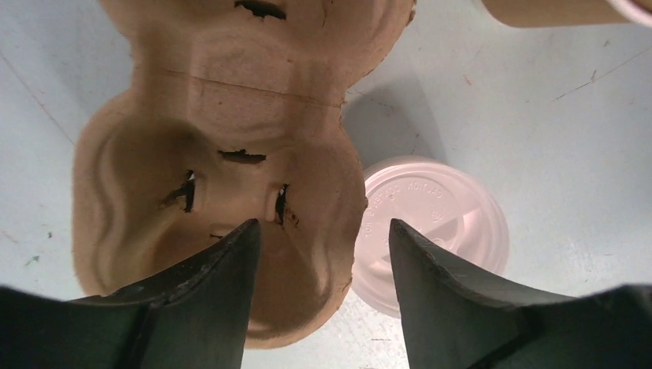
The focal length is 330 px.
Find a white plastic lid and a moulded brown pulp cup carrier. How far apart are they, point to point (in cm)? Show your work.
White plastic lid: pixel (422, 192), depth ≈ 18.5 cm
Moulded brown pulp cup carrier: pixel (274, 61), depth ≈ 11.4 cm
Offset in the image plane ≈ 8.5 cm
Depth offset = 18.5 - 11.4 = 7.1 cm
Distance = √(offset in the image plane² + depth offset²) = √(8.5² + 7.1²) = 11.1 cm
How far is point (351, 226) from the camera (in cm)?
13.5
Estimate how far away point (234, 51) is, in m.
0.112
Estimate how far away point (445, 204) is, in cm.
18.5
